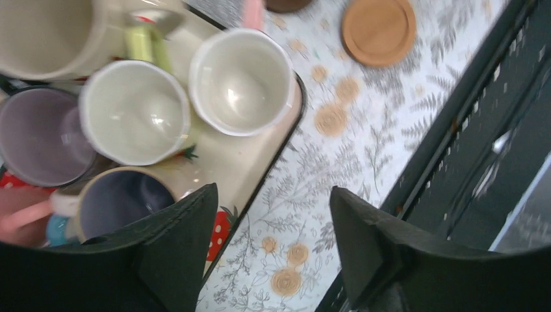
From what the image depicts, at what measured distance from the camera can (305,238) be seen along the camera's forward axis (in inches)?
14.12

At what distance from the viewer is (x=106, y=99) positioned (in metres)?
0.233

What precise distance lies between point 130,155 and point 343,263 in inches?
7.38

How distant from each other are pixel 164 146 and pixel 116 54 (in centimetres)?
8.1

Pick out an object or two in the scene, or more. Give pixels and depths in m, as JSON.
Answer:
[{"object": "cups", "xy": [132, 110], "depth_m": 0.263}]

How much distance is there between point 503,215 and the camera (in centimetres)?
36.4

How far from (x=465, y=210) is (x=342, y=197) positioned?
0.317 m

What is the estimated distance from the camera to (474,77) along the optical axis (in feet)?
1.136

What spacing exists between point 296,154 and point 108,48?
0.718ft

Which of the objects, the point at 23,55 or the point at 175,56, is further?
the point at 175,56

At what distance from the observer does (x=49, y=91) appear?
23.9 centimetres

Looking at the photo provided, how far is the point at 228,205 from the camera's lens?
34.3cm

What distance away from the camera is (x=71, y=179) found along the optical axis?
0.265m

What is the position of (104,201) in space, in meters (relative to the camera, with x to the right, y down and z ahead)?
(-0.146, 0.036, 0.235)

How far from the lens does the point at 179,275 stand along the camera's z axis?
0.100 metres

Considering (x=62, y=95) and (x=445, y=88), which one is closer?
(x=62, y=95)

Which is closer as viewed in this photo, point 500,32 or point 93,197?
point 93,197

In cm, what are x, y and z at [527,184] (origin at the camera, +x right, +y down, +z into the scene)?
(32.9, 3.3, 36.2)
